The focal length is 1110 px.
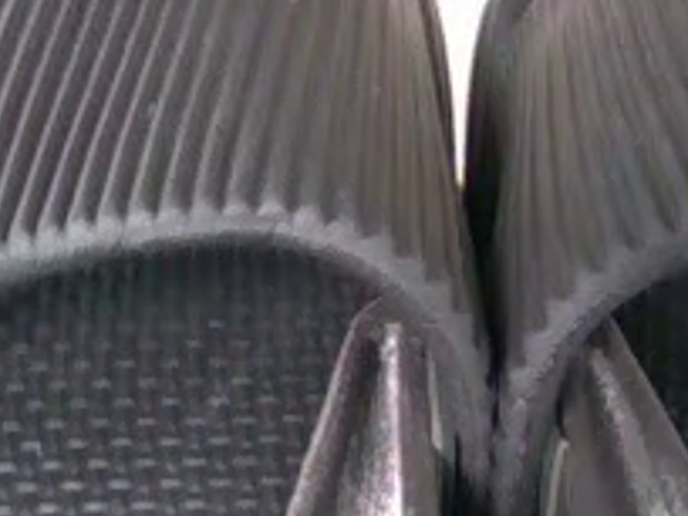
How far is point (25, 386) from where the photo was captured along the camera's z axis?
156 millimetres

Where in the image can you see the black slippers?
(139, 214)

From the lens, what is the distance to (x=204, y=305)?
15.9 centimetres

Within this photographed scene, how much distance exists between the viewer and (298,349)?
15.4cm

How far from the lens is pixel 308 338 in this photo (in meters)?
0.154
